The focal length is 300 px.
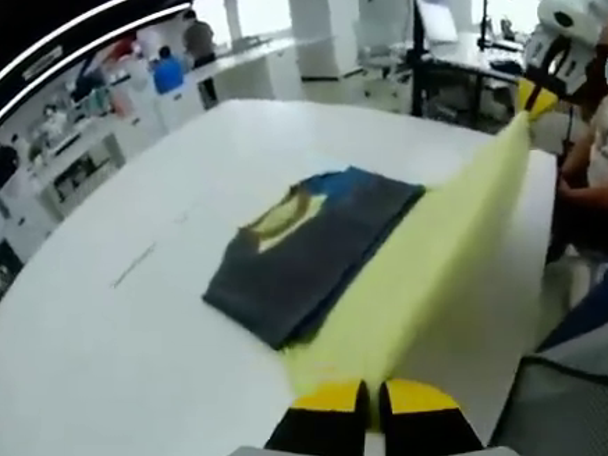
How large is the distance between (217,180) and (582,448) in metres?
0.699

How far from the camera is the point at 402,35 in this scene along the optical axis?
3.504m

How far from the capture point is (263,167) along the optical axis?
1.993 feet

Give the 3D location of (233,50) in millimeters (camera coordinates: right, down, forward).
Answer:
(-1164, -2548, 3653)

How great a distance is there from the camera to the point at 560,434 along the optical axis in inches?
4.69

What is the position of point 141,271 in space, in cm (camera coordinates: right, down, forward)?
(-29.2, 6.7, 46.0)

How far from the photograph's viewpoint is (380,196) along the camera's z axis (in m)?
0.438

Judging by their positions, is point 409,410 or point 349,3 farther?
point 349,3

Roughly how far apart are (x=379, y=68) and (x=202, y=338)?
3.369 m

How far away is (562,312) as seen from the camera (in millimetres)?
829

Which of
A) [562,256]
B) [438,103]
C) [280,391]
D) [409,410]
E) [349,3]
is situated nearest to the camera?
[409,410]

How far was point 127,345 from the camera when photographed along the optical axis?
351 mm

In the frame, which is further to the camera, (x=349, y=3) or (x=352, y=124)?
(x=349, y=3)

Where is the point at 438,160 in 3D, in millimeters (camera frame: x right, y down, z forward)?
(247, -133, 503)

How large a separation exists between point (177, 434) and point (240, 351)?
0.132 metres

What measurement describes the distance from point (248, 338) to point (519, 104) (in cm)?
42.1

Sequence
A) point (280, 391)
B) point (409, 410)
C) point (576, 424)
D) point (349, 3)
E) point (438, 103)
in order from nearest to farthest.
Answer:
1. point (409, 410)
2. point (576, 424)
3. point (280, 391)
4. point (438, 103)
5. point (349, 3)

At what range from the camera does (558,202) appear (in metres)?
0.740

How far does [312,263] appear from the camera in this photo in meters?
0.374

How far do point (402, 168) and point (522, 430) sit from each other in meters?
0.450

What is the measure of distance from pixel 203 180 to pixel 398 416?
638mm

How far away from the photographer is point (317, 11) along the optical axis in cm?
316.8
